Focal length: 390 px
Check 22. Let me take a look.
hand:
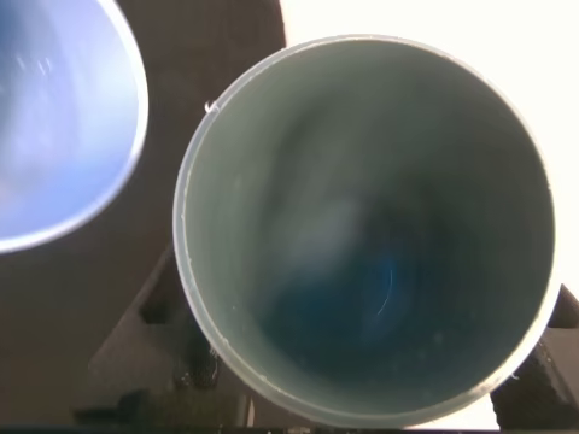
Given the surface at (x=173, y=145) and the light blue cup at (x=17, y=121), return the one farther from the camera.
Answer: surface at (x=173, y=145)
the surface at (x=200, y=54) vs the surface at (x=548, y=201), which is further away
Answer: surface at (x=200, y=54)
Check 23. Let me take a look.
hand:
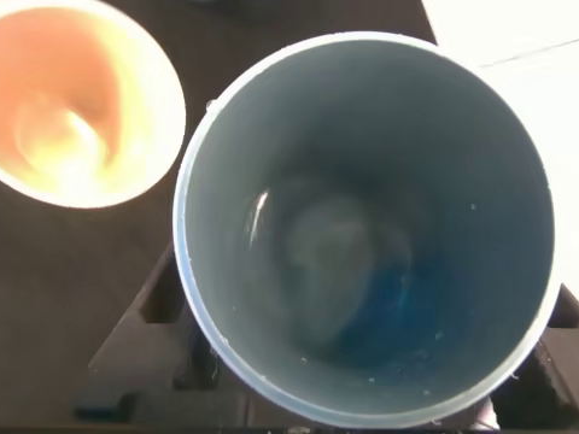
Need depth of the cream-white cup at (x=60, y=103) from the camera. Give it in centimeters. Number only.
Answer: 24
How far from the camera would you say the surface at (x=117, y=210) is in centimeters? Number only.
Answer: 26
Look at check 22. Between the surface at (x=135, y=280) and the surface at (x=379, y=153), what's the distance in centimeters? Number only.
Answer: 19
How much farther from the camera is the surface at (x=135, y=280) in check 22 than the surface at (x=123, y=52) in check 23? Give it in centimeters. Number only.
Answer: 8
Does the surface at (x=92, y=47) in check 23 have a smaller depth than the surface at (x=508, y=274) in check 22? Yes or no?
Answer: No
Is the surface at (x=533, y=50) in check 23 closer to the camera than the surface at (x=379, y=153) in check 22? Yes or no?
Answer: No
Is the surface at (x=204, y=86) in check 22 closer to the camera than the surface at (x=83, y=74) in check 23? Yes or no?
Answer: No
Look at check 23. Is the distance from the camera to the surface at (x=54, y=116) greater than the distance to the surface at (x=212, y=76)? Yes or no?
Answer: No
